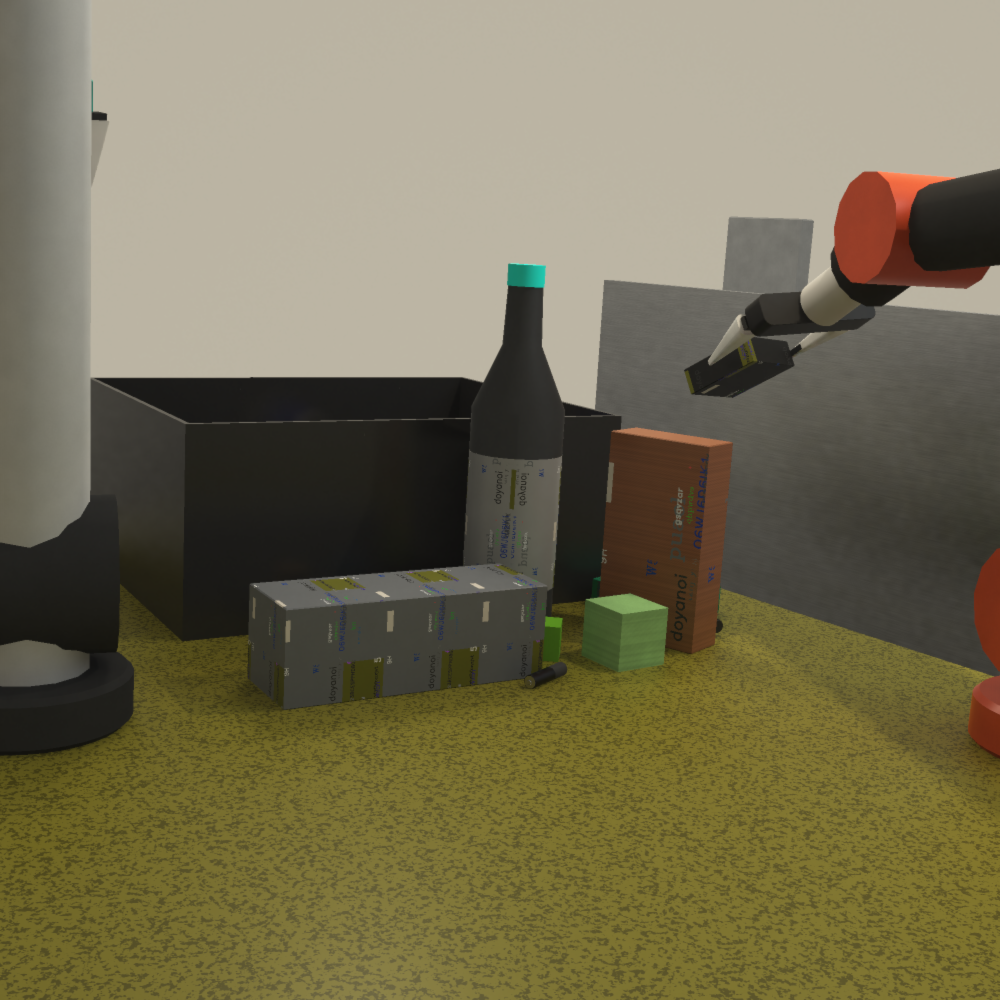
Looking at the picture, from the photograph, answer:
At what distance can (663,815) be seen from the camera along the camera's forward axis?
0.786m

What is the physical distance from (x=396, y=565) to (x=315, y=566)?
0.073 metres

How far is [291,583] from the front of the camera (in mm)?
971

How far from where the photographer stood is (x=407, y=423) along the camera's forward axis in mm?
1118

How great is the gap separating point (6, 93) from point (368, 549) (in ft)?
1.596

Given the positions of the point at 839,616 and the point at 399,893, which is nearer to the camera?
the point at 399,893

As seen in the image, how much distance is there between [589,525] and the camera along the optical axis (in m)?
1.230

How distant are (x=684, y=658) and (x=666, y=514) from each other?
0.381 ft

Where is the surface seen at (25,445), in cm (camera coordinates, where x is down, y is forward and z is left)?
(-3.2, 80.0, 27.8)

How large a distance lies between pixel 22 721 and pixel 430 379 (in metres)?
0.725

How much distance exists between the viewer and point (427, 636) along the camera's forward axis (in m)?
0.964

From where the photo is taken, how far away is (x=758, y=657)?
110.2cm

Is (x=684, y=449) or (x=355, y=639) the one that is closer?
(x=355, y=639)

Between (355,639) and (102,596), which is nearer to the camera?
(102,596)

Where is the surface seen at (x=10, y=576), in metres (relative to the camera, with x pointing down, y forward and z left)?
(0.045, 0.810, 0.291)

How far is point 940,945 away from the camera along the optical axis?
2.149 feet

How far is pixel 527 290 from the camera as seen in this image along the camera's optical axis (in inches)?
42.29
